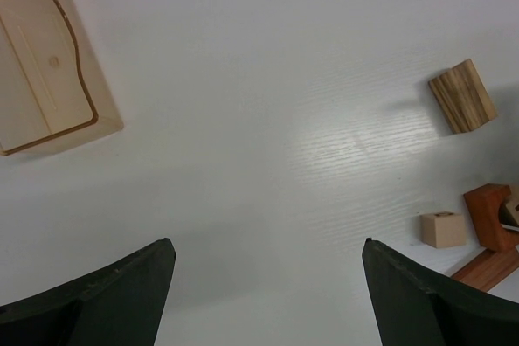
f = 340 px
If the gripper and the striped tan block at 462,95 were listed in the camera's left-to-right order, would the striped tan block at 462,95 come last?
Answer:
yes
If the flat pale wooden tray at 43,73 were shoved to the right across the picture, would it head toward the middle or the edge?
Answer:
the middle
